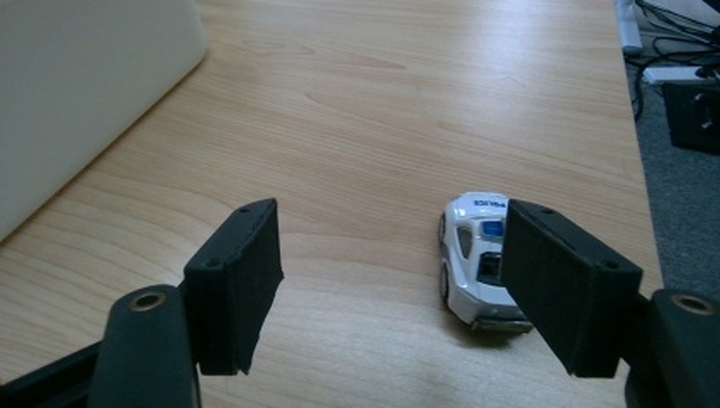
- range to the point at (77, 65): 184 millimeters
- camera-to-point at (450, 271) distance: 149 millimeters
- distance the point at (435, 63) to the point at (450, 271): 180 millimeters
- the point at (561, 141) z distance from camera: 221 millimeters
